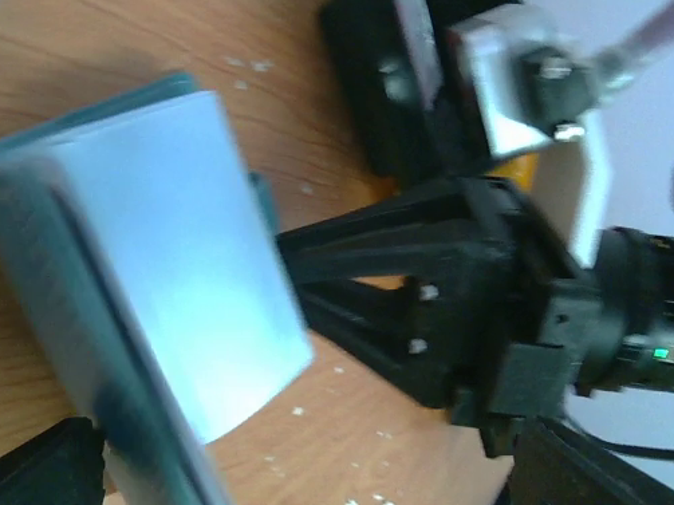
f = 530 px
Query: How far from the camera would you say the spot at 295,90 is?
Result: 24.6 centimetres from the camera.
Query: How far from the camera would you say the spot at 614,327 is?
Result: 17.3 centimetres from the camera.
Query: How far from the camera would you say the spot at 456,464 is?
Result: 43.6 centimetres from the camera.
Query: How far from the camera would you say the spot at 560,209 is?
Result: 17.2 centimetres from the camera.
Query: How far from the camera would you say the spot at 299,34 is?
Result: 25.4 centimetres from the camera.
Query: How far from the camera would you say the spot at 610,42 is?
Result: 71.8 centimetres from the camera.
